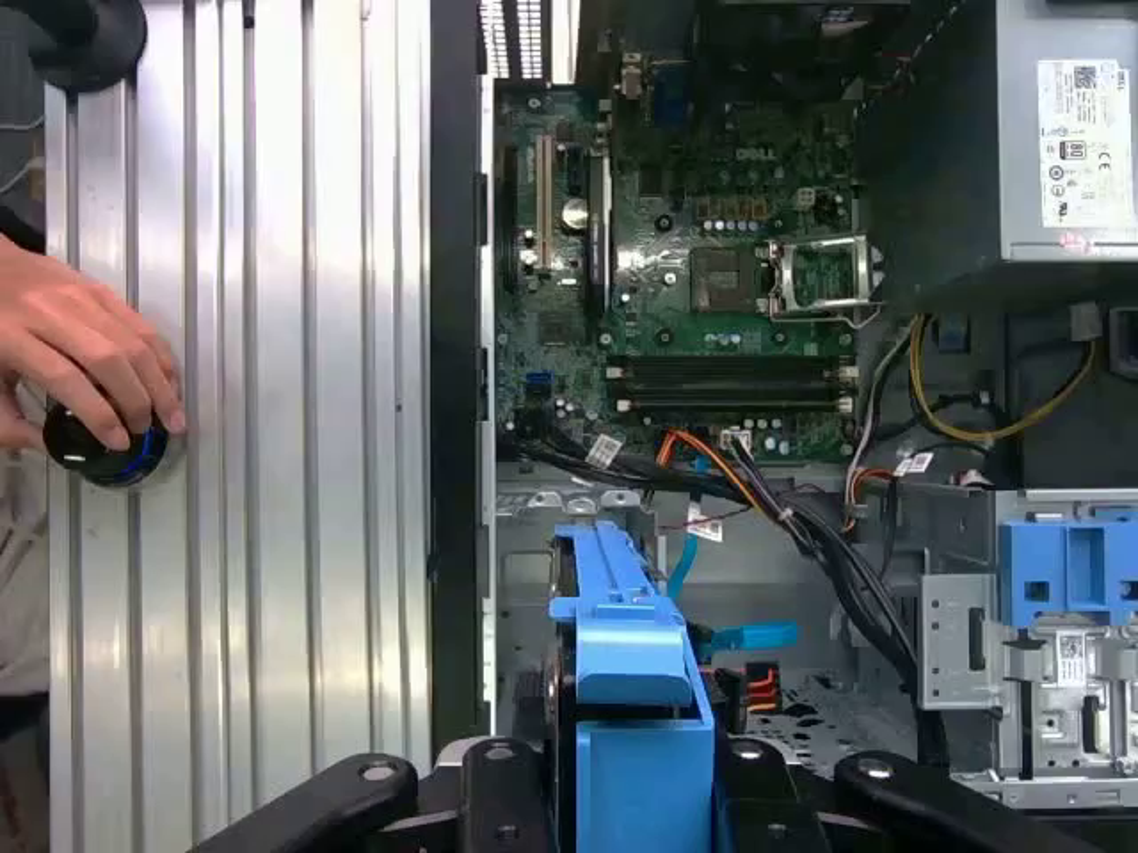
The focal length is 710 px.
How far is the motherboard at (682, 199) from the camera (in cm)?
43.9
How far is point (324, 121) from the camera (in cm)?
47.7
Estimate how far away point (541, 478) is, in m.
0.46
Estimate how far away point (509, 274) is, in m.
0.46
